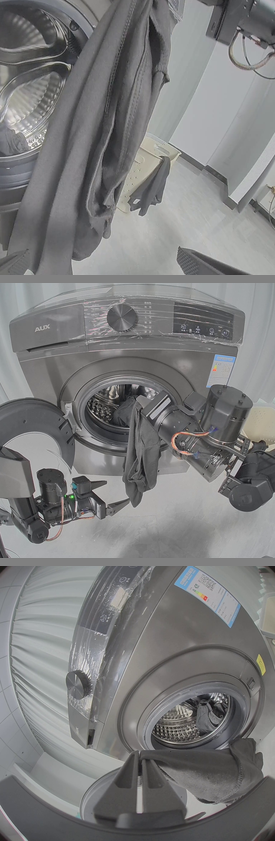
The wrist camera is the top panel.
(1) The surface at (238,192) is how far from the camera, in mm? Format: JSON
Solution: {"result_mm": 1533}
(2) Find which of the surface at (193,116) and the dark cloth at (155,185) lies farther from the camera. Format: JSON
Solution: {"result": "surface at (193,116)"}
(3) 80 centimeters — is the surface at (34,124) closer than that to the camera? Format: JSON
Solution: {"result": true}
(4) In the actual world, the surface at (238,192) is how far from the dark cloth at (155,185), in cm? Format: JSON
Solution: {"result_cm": 141}
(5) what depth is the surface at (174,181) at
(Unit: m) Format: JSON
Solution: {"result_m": 1.46}
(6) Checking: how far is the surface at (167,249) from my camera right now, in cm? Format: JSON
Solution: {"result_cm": 63}
